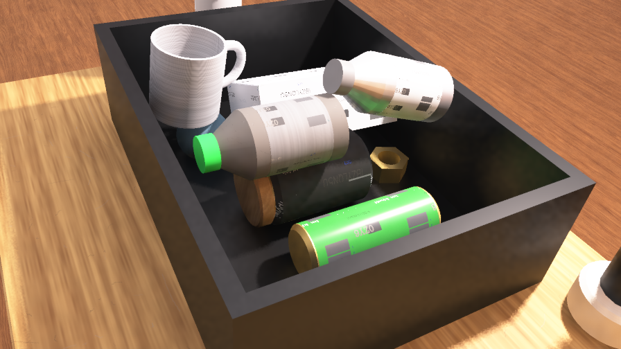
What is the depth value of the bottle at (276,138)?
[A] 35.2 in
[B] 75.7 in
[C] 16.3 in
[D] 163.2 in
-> [C]
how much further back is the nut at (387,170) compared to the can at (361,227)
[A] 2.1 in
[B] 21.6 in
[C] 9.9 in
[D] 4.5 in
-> [D]
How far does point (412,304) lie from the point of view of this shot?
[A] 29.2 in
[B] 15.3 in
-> [B]
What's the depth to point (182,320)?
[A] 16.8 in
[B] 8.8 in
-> [A]
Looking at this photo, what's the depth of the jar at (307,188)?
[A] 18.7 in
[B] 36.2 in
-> [A]
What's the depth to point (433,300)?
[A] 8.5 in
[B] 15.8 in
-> [B]
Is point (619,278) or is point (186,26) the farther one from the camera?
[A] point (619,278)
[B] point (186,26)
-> [B]
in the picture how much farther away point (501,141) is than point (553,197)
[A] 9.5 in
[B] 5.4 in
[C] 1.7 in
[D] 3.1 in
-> [D]
